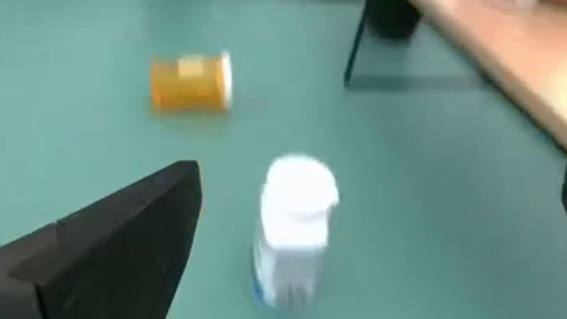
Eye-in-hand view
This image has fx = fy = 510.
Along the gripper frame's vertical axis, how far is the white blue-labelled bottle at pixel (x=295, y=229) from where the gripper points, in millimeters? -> down: 113 millimeters
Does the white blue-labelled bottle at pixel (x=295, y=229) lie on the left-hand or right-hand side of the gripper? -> left
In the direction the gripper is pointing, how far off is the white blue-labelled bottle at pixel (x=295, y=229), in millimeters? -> 137 millimeters
